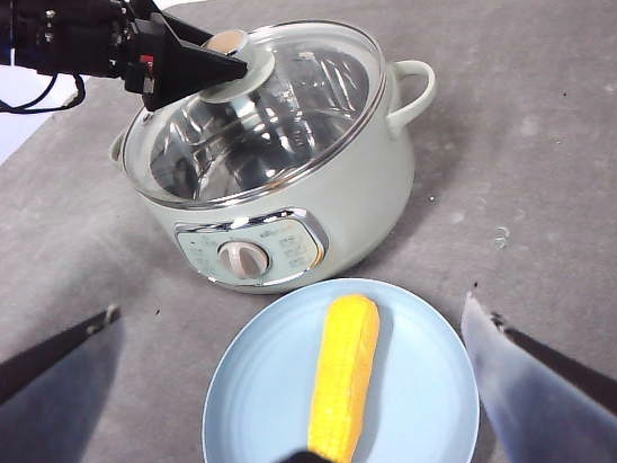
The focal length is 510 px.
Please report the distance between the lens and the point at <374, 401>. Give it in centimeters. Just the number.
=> 37.0
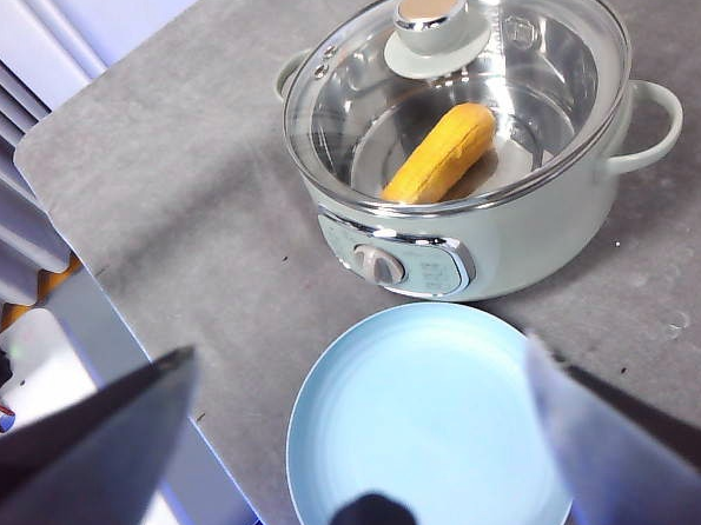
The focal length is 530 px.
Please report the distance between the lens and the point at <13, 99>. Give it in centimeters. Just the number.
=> 130.7
